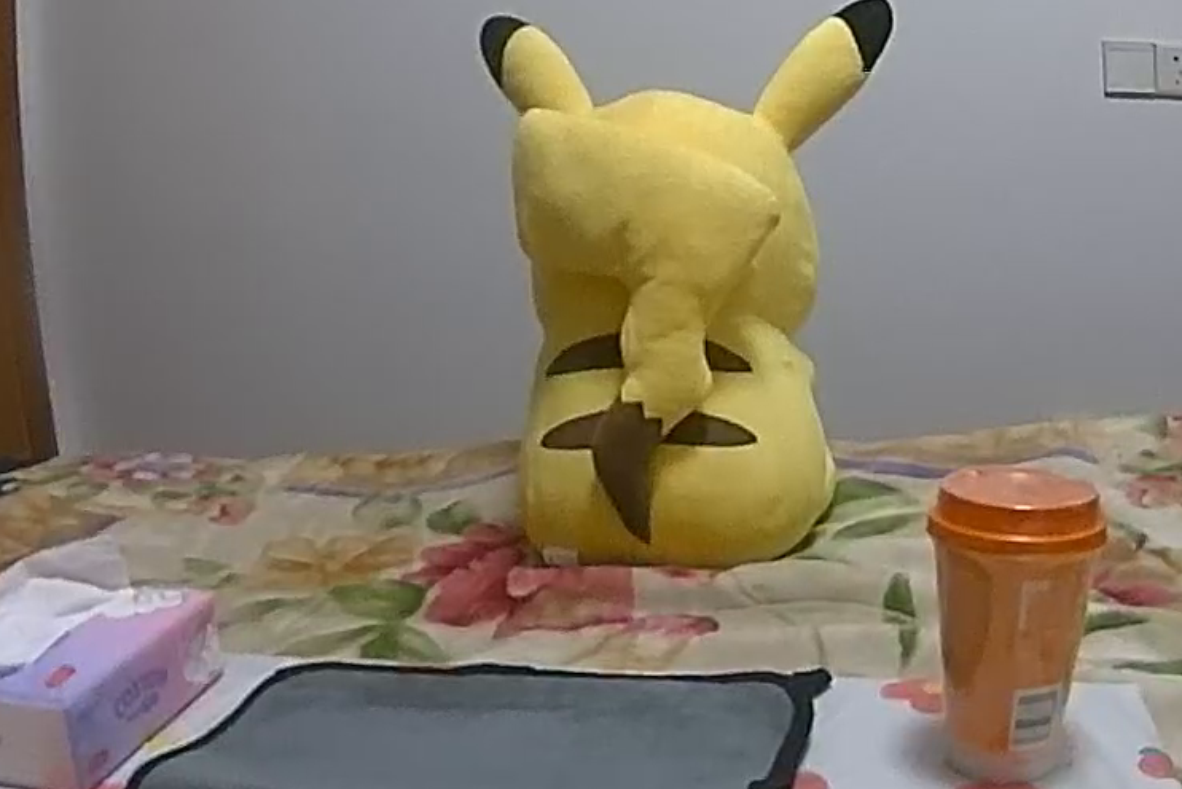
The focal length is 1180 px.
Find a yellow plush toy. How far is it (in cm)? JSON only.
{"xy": [661, 209], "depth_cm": 77.5}
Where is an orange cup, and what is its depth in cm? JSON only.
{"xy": [1015, 533], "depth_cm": 48.8}
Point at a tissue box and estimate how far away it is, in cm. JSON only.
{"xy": [59, 721], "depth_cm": 49.6}
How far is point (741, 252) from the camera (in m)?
0.80
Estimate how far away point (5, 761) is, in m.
0.51
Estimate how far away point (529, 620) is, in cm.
77.7
